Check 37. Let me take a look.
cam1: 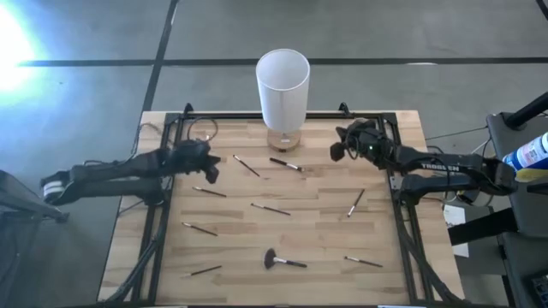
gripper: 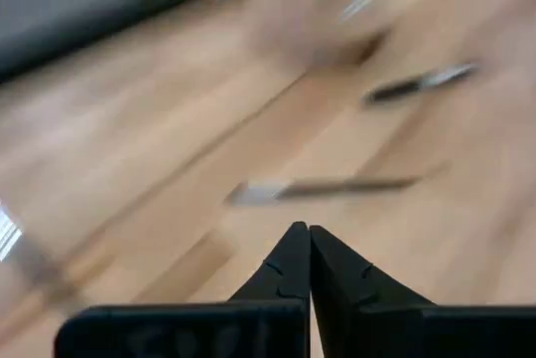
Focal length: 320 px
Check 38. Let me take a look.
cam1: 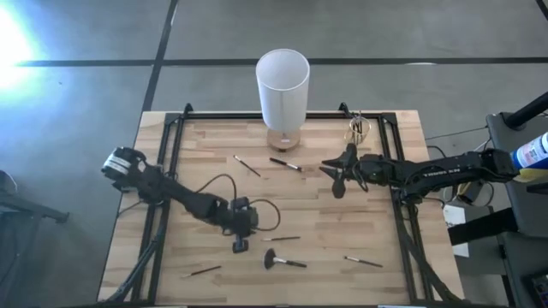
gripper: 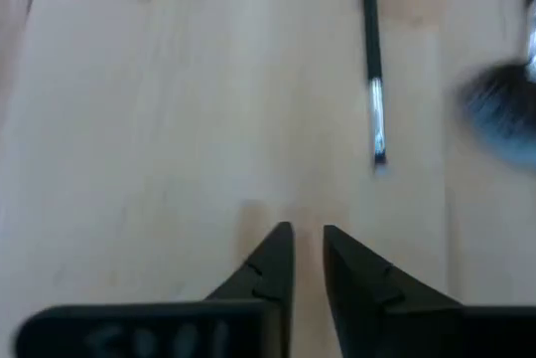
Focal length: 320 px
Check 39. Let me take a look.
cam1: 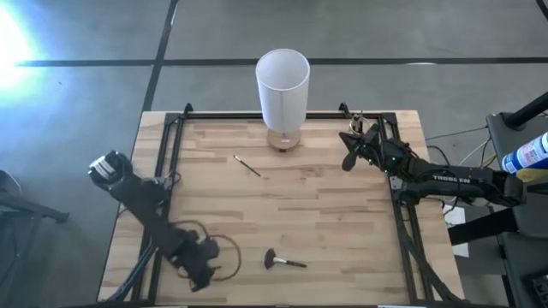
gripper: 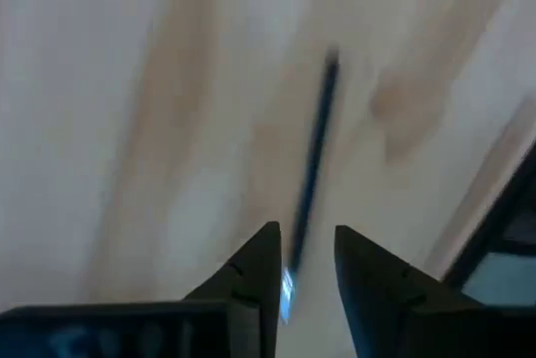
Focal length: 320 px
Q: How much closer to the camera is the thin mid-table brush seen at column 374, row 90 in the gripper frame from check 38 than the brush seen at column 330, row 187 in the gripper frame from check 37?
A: 8.3 cm.
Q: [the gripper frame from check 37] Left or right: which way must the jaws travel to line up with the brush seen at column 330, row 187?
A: Right.
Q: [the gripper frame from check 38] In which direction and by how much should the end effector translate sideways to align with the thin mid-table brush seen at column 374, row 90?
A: 3.0 cm to the right.
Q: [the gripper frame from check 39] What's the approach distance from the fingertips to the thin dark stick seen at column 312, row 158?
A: Around 4.9 cm.
